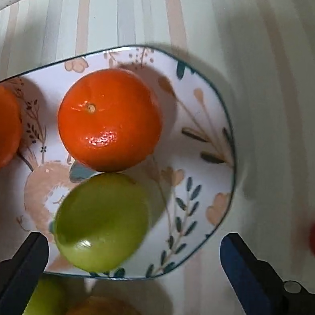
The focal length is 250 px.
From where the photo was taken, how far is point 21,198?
7.20 inches

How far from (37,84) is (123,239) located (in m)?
0.138

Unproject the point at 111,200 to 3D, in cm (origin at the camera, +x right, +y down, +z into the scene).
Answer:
(-2.4, 2.2, 12.5)

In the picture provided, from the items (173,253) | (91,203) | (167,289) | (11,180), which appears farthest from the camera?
(11,180)

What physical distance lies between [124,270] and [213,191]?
0.074 m

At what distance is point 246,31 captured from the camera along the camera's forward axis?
0.173 meters

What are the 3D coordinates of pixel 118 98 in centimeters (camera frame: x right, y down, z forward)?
(-2.0, -3.1, 12.6)

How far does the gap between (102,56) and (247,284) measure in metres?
0.162

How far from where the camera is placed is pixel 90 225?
120 millimetres

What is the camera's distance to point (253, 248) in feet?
0.521

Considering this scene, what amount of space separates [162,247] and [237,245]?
0.064 metres

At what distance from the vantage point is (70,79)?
17.2 centimetres

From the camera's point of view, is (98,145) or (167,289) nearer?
(98,145)

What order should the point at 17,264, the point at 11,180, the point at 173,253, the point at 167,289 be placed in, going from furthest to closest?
1. the point at 11,180
2. the point at 167,289
3. the point at 173,253
4. the point at 17,264

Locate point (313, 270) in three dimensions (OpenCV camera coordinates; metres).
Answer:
(0.123, 0.083, 0.148)

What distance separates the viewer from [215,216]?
140 millimetres

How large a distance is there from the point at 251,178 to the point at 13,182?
0.190 metres

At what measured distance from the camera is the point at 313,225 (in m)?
0.146

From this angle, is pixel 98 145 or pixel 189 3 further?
pixel 189 3

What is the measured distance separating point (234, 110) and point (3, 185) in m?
0.200

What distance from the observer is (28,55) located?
0.204 metres

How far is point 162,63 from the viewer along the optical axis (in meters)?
0.155

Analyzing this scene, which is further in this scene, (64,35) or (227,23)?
(64,35)
